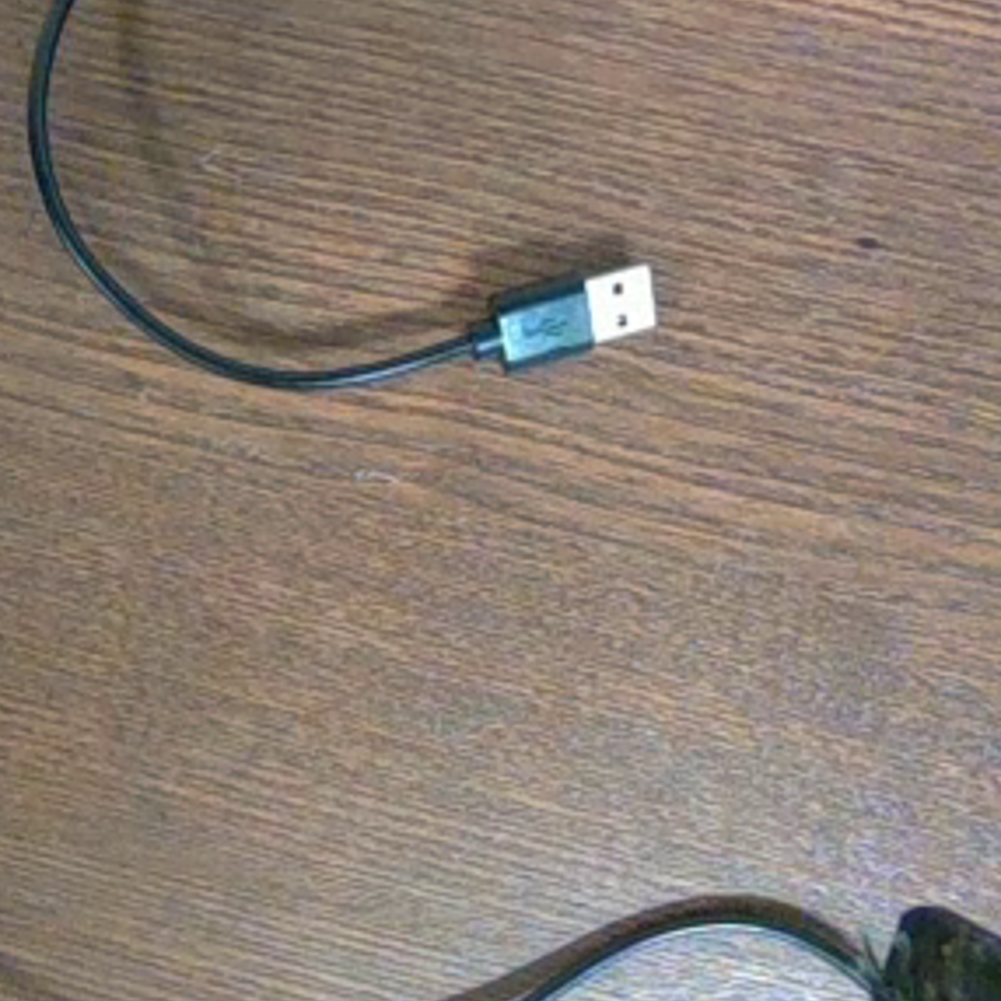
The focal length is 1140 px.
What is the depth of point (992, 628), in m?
0.211
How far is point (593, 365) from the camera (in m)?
0.216
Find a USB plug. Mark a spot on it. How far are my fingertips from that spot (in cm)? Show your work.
Where the fingertips would meet: at (341, 959), depth ≈ 9.5 cm
USB plug: at (558, 316), depth ≈ 20.7 cm
Forward = object depth - fingertip depth = 20.7 - 9.5 = 11.2 cm
Right of the fingertips ≈ 3.9 cm
Down from the fingertips ≈ -7.6 cm
Straight-line distance = √(forward² + right² + down²) = √(11.2² + 3.9² + (-7.6)²) = 14.1 cm
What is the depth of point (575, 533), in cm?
21.6
